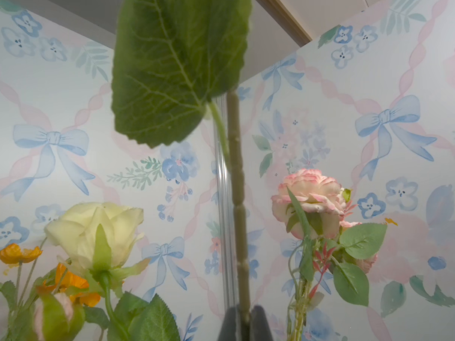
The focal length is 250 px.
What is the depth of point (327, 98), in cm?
72.5
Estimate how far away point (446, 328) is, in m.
0.527
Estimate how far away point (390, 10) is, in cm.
63.1
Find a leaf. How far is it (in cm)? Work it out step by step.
Location: (395, 293)
Edge pixels: (393, 281), (393, 311)
Span in the image = 311 - 281 = 30 px
True span ≈ 6.6 cm
Distance from the camera = focal length * true span / span in the image = 250 * 6.6 / 30 = 55.0 cm
